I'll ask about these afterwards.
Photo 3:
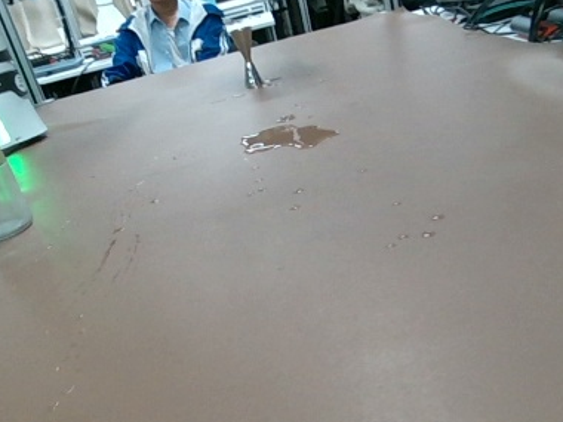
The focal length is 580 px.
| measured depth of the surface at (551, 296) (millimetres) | 344 |
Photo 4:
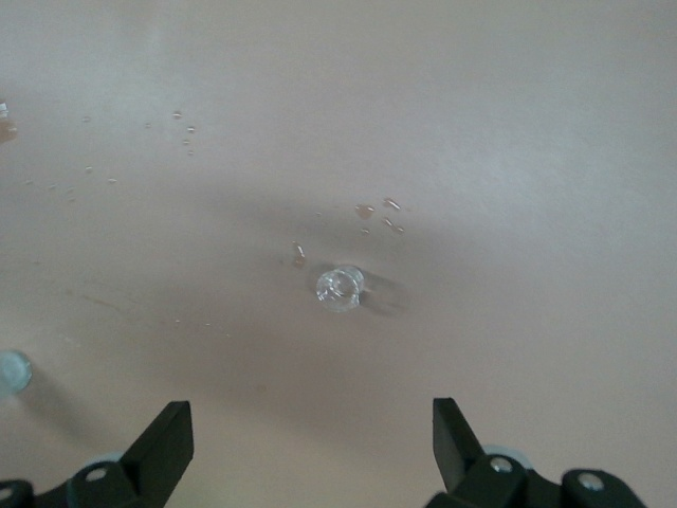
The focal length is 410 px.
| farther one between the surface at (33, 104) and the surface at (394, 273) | surface at (33, 104) |
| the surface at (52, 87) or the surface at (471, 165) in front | surface at (471, 165) |
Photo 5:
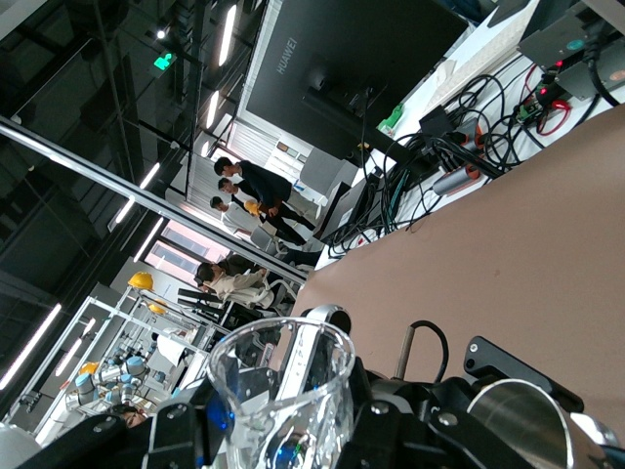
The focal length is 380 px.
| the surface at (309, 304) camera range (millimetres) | 1171 |
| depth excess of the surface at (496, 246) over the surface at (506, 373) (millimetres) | 300 |
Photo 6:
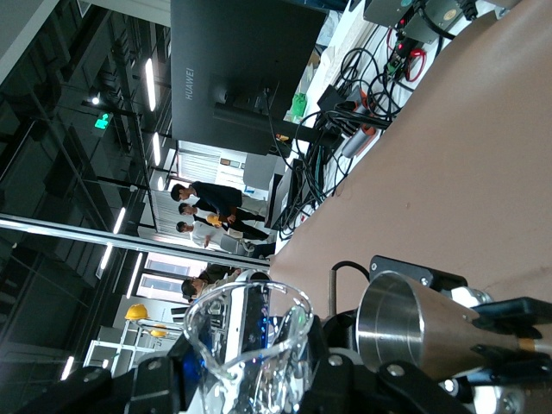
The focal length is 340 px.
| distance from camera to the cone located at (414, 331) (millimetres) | 153 |
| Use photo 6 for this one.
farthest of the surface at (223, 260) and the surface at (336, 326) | surface at (223, 260) |
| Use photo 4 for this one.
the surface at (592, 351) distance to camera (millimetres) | 487 |
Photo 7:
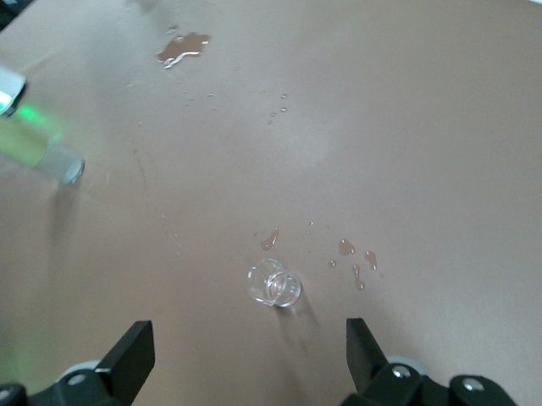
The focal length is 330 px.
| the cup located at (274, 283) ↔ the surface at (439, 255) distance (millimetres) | 202 |
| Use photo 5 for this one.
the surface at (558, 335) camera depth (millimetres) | 353 |
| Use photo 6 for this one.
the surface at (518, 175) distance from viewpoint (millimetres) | 306 |
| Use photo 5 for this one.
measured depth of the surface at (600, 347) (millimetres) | 313 |
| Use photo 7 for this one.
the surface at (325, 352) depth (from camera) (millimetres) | 375 |
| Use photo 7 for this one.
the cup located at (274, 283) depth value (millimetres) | 433 |
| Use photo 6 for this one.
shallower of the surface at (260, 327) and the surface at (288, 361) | surface at (288, 361) |
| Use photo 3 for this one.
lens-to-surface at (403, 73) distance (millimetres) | 995 |
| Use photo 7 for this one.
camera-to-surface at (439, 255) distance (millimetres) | 365 |
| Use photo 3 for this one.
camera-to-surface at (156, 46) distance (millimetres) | 2503 |
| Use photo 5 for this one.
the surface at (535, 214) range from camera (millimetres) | 463 |
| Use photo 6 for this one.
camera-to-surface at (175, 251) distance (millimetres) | 1287 |
